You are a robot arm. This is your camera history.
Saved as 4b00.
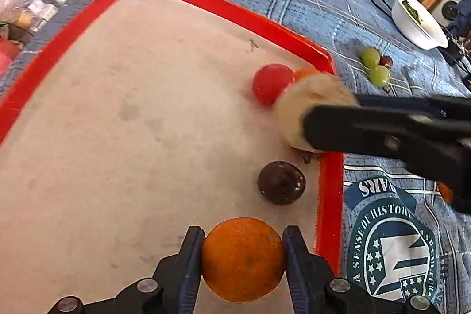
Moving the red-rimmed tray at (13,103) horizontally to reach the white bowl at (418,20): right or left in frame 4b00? Right
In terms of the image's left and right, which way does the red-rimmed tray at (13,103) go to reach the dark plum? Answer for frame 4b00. Right
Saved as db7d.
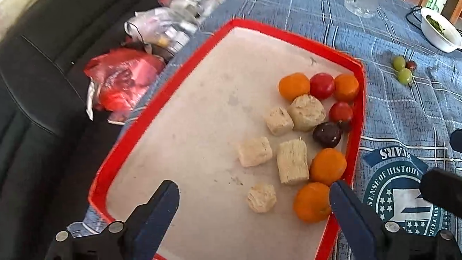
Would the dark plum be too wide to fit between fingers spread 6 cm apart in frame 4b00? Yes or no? No
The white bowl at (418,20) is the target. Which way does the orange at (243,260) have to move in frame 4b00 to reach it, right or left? Right
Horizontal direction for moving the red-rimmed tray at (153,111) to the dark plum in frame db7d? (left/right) Right
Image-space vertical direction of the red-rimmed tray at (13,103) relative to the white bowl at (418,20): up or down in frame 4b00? Down
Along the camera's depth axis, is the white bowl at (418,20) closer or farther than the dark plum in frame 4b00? Farther
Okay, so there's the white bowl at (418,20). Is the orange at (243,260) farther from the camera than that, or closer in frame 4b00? Closer
